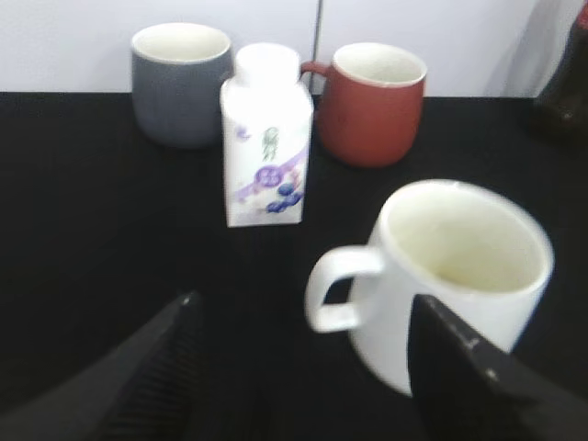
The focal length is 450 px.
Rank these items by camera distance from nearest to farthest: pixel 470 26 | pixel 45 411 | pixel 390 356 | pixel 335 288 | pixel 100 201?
1. pixel 45 411
2. pixel 390 356
3. pixel 335 288
4. pixel 100 201
5. pixel 470 26

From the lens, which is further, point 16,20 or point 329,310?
point 16,20

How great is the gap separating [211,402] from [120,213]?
159 mm

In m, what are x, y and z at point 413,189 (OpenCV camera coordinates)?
(0.064, -0.008, 0.243)

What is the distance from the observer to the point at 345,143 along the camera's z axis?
383 mm

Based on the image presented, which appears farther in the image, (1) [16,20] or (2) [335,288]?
(1) [16,20]

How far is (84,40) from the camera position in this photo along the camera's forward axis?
1.400 feet

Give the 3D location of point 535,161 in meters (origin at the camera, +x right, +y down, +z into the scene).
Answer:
(0.226, -0.041, 0.428)

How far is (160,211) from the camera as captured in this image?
331mm

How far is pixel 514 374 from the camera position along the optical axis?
7.5cm

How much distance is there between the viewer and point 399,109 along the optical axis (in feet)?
1.191

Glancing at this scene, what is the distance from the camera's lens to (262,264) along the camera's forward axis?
30.2 cm

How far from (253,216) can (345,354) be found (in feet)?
0.383

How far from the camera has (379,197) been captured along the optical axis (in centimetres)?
36.6

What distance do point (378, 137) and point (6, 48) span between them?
0.350 meters

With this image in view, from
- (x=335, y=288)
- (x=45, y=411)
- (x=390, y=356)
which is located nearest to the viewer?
(x=45, y=411)

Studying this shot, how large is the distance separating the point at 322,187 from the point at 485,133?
0.200 metres

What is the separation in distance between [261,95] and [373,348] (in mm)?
160

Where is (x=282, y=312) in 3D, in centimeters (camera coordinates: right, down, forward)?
(-0.7, 6.5, 27.4)

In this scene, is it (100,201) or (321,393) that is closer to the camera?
(321,393)

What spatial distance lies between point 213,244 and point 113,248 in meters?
0.065

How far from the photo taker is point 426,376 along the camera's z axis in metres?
0.097

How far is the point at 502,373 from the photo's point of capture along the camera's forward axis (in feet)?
0.248
